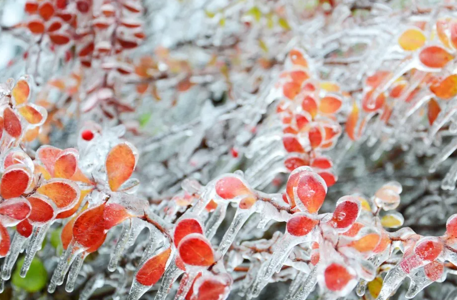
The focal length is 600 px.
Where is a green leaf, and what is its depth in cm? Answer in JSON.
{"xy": [31, 276], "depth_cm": 36.7}
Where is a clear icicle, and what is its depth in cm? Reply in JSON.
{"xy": [34, 247], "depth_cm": 23.7}
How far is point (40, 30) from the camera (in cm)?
36.0
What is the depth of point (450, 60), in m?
0.268
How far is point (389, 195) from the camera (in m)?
0.251
